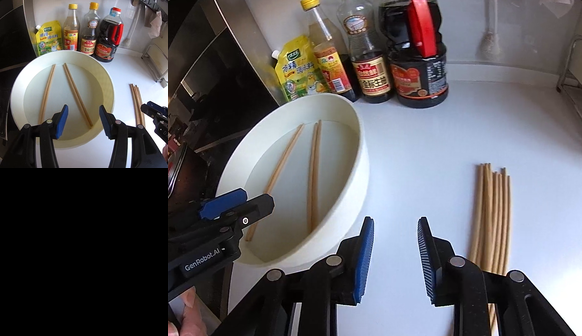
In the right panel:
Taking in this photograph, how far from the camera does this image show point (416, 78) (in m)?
0.287

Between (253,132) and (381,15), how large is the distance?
30.8 cm

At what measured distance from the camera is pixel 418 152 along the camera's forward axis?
0.942 feet

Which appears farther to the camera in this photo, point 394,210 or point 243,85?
point 243,85

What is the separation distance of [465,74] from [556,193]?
291 mm

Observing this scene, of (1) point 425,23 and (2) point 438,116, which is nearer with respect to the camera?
(1) point 425,23

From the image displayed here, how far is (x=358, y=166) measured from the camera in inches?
7.87

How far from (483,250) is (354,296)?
180mm

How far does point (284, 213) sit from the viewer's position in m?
0.265

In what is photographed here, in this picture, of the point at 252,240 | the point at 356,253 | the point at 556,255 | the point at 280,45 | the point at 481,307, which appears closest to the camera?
the point at 481,307

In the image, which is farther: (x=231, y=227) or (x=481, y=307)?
(x=231, y=227)

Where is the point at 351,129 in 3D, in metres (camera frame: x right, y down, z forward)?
(-0.039, -0.062, 0.317)

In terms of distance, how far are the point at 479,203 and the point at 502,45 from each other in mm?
316

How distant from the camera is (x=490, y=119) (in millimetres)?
285

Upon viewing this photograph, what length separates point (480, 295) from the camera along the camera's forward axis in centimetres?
5.0

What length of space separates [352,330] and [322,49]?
426mm

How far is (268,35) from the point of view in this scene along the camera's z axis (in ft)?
1.092

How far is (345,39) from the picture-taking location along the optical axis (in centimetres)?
29.9

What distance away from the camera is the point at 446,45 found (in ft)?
1.040

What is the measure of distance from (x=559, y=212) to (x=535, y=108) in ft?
0.697

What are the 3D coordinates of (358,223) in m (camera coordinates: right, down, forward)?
(-0.023, 0.072, 0.251)

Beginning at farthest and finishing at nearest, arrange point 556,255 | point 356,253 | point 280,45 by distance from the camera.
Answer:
1. point 280,45
2. point 556,255
3. point 356,253

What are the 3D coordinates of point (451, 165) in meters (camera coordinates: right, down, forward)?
(0.106, -0.004, 0.259)
